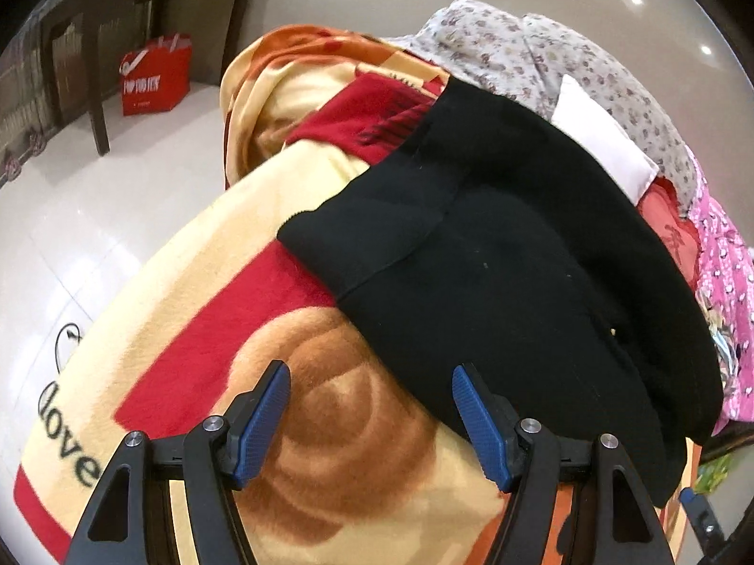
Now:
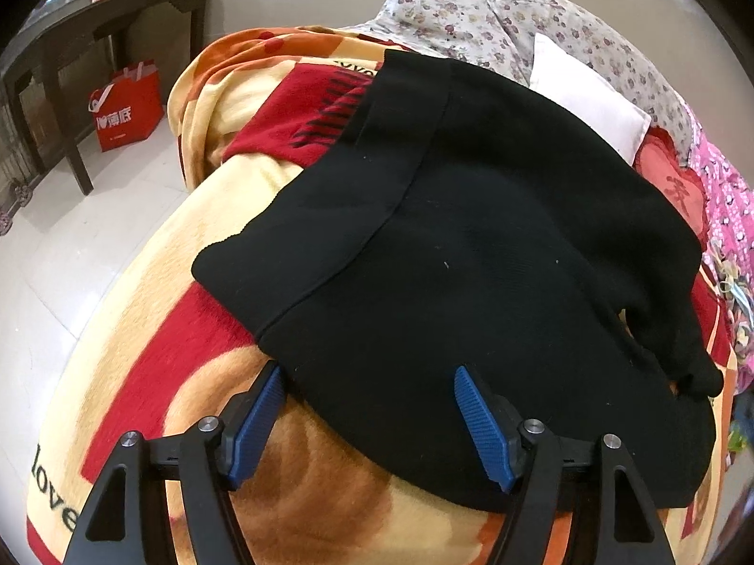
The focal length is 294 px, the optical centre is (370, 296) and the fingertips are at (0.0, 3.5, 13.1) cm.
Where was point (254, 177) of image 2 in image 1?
[322, 162]
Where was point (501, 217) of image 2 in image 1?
[525, 234]
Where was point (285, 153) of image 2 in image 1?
[354, 148]
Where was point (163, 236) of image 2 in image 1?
[237, 197]
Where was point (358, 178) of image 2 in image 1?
[416, 183]
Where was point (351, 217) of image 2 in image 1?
[413, 214]
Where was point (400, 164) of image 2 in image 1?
[449, 177]
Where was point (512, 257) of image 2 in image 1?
[533, 268]
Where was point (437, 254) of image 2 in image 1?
[476, 257]
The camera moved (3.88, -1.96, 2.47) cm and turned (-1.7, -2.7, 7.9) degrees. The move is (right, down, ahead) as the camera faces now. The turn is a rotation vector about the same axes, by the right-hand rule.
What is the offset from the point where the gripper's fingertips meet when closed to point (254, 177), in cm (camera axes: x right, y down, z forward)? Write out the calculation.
In image 1: (322, 162)
Lens distortion: too large to triangulate
Estimated depth ≈ 17.5 cm
Right of the camera ≈ -7.9 cm
Down from the camera ≈ -8.1 cm
From the fingertips = (right, down, depth) − fingertips = (-7.9, -8.1, 17.5) − (0.0, 3.5, 13.1) = (-7.9, -11.6, 4.4) cm
Between the fingers? no
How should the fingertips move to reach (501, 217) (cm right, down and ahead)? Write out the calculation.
In image 1: (525, 234)
Lens distortion: too large to triangulate
Estimated depth ≈ 16.3 cm
Right of the camera ≈ 8.0 cm
Down from the camera ≈ -4.9 cm
From the fingertips = (right, down, depth) − fingertips = (8.0, -4.9, 16.3) − (0.0, 3.5, 13.1) = (8.0, -8.4, 3.2) cm
Between the fingers? no
